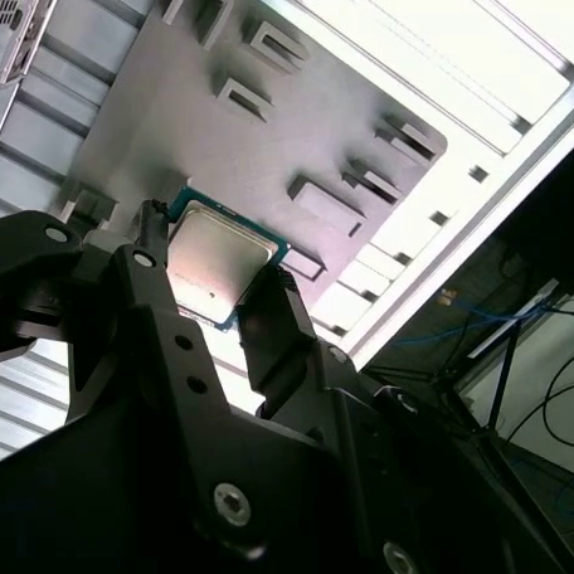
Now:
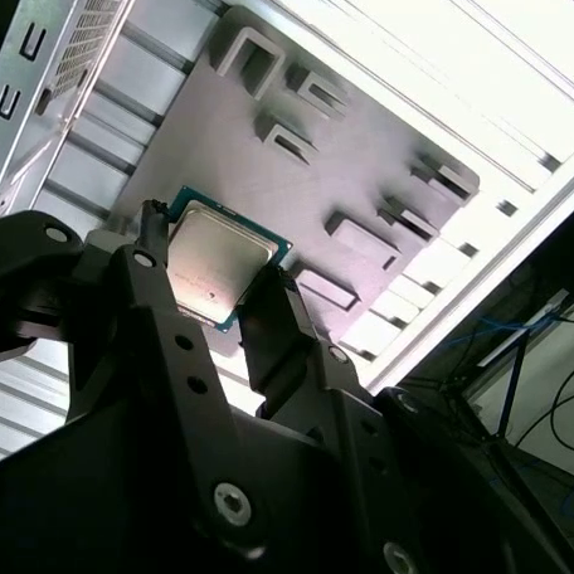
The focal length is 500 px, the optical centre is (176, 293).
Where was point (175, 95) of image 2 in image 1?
[127, 51]
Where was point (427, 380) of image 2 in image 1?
[417, 373]
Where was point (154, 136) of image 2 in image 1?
[106, 95]
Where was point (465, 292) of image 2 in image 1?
[436, 263]
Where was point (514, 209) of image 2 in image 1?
[485, 175]
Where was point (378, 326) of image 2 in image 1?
[347, 299]
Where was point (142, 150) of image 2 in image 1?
[96, 110]
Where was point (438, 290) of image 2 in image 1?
[409, 260]
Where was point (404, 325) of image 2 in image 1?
[375, 298]
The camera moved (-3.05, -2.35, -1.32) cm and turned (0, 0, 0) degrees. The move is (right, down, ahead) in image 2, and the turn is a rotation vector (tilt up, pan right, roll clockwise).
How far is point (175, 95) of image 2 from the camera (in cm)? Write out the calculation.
Same point in image 1: (127, 51)
Lens distortion: small
Corrected for the turn = (127, 51) rotated by (0, 0, 0) degrees = (127, 51)
Parallax in x = 127 - 175 = -48 px
Pixels from centre = 127 - 176 = -49 px
Depth = (focal length × move right - pixels from centre × move ahead) / parallax = (500 × (-3.05) - (-49) × (-1.32)) / (-48) = (-1525 - 64.68) / (-48) = -1589.68 / (-48) = 33.1 cm
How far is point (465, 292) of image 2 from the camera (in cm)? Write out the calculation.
Same point in image 1: (436, 263)
Lens distortion: small
Corrected for the turn = (436, 263) rotated by (0, 0, 0) degrees = (436, 263)
Parallax in x = 436 - 465 = -29 px
Pixels from centre = 436 - 176 = 260 px
Depth = (focal length × move right - pixels from centre × move ahead) / parallax = (500 × (-3.05) - 260 × (-1.32)) / (-29) = (-1525 - (-343.2)) / (-29) = -1181.8 / (-29) = 40.8 cm
